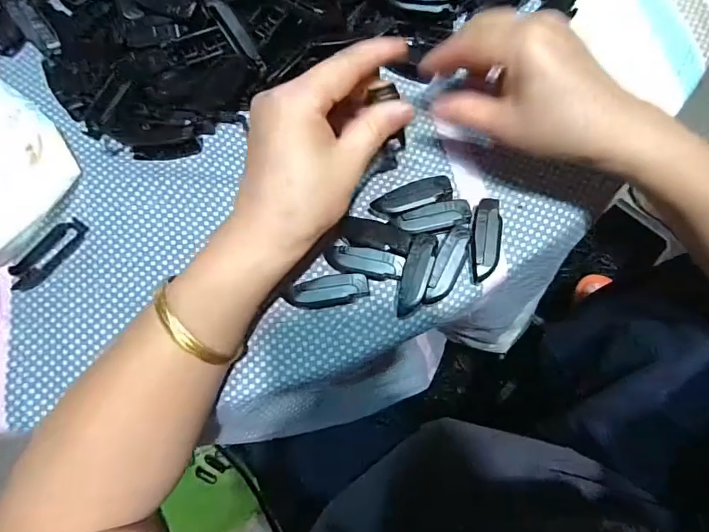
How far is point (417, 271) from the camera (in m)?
0.284
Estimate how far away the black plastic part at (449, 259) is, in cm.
29.4
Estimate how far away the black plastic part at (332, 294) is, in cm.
29.6
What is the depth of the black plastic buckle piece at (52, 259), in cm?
30.7
